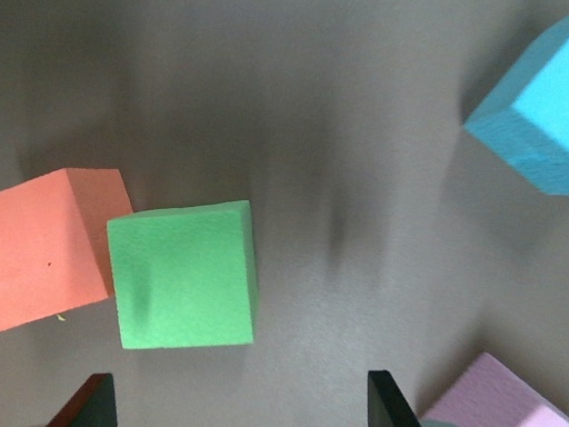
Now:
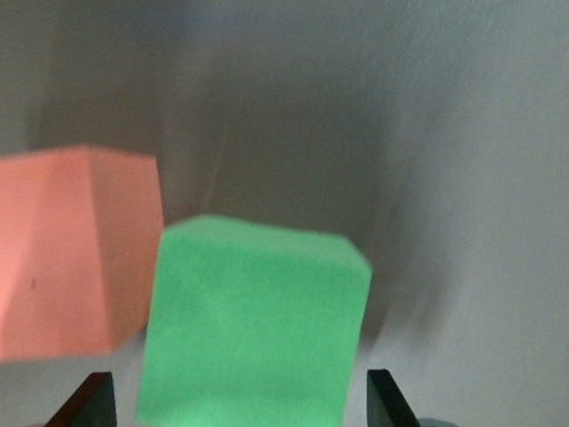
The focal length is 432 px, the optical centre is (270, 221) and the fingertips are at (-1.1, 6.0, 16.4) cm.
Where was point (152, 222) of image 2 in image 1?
[123, 211]
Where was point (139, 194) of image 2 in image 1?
[108, 192]
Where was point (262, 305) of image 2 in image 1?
[181, 250]
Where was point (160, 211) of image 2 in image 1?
[129, 203]
